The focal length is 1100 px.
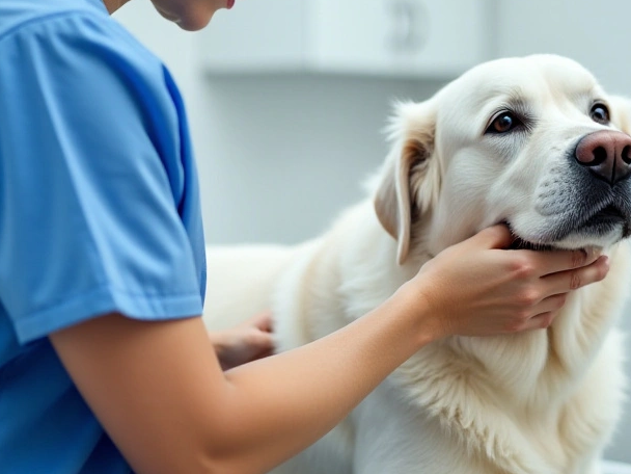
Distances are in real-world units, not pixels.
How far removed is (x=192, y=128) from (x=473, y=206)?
2234mm

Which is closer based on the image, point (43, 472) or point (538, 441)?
point (43, 472)

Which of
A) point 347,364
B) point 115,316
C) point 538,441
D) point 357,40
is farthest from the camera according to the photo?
point 357,40

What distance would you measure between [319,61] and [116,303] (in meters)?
2.65

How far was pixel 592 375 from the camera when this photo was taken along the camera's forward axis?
1409mm

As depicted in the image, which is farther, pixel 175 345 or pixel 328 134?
pixel 328 134

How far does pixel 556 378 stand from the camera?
1.34m

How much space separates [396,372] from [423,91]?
330 centimetres

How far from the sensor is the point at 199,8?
3.49 feet

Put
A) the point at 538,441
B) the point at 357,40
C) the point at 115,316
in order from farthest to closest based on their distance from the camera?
the point at 357,40, the point at 538,441, the point at 115,316

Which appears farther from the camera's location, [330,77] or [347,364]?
[330,77]

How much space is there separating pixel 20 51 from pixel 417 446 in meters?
0.68

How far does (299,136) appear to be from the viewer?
393cm

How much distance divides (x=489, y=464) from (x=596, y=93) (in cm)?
50

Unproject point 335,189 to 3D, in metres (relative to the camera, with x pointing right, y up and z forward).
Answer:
(0.08, 0.18, 4.13)

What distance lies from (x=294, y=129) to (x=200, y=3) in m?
2.85

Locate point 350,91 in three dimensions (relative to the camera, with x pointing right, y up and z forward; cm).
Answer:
(13, 56, 420)

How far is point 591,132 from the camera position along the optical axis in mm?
1250

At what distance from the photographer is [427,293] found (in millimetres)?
1074

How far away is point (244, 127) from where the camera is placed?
3707mm

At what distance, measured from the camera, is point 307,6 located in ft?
10.9

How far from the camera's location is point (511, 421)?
51.2 inches

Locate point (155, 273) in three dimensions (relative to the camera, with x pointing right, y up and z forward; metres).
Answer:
(-0.12, -0.03, 0.82)
